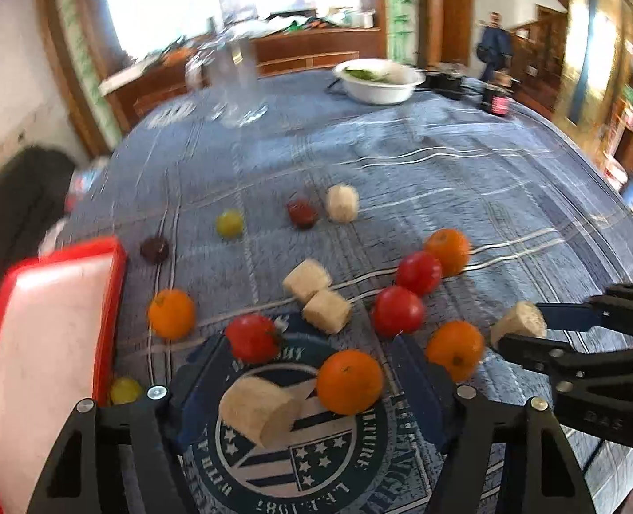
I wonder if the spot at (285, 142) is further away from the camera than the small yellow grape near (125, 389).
Yes

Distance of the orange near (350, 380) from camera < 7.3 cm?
No

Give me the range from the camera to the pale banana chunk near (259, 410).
11.5 cm

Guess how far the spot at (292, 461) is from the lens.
12.2 cm

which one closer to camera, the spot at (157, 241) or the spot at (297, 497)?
The spot at (297, 497)

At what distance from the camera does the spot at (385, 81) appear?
41.3 cm

